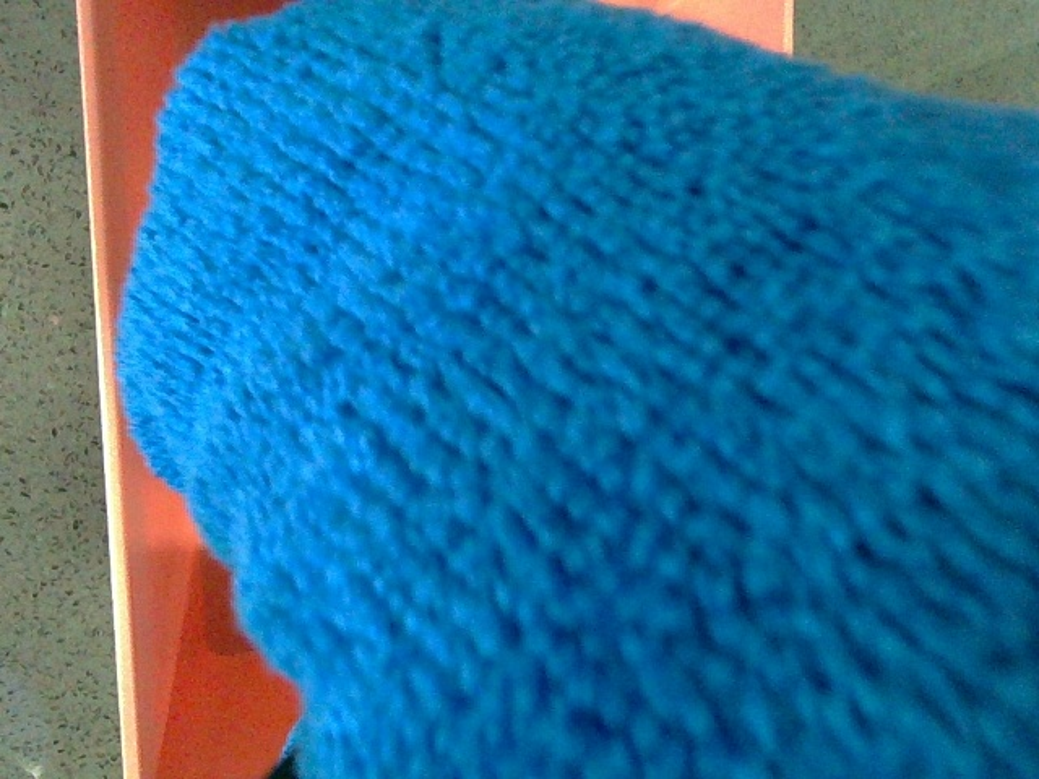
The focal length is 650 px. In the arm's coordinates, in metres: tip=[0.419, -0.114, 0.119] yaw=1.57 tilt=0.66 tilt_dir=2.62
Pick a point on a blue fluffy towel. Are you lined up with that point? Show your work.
Blue fluffy towel: at (737, 539)
Spot straight below the gripper: (570, 542)
Offset right in the image ≈ 0.012 m
Offset up in the image ≈ 0.004 m
Image right, in the arm's axes = (cos(yaw), sin(yaw)) = (cos(1.57), sin(1.57)) = (0.001, 1.000)
Image up, in the arm's axes = (-sin(yaw), cos(yaw)) = (-1.000, 0.001)
Move = offset right × image right + offset up × image up = 0.012 × (0.001, 1.000) + 0.004 × (-1.000, 0.001) = (-0.004, 0.012) m
Target = tip + move = (0.419, -0.114) + (-0.004, 0.012) = (0.415, -0.102) m
Length of the move = √((-0.004)² + 0.012²) = 0.013 m
Lined up (within 0.02 m)? 0.013 < 0.02, so yes
